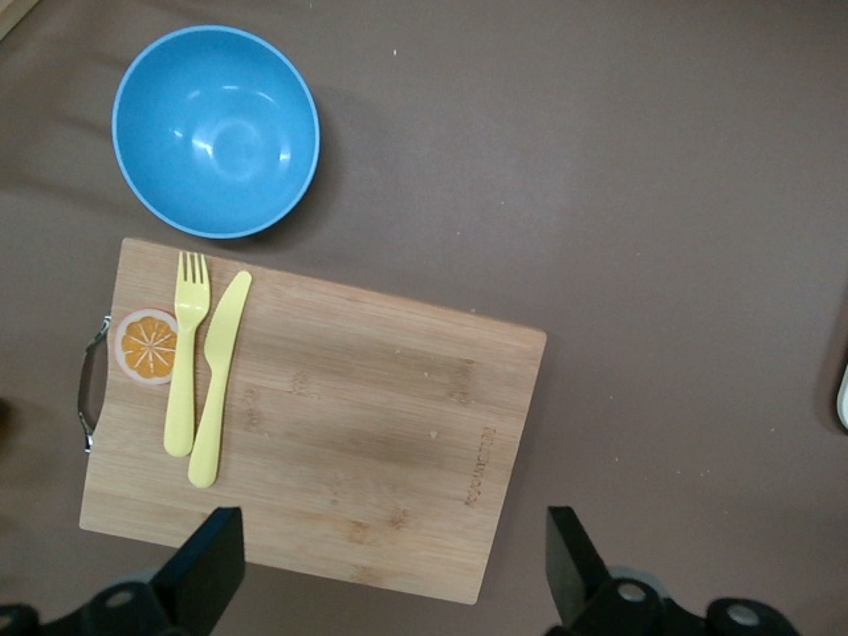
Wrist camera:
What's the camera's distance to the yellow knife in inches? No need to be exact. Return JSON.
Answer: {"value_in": 15}
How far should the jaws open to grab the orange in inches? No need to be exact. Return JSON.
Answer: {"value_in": 2}
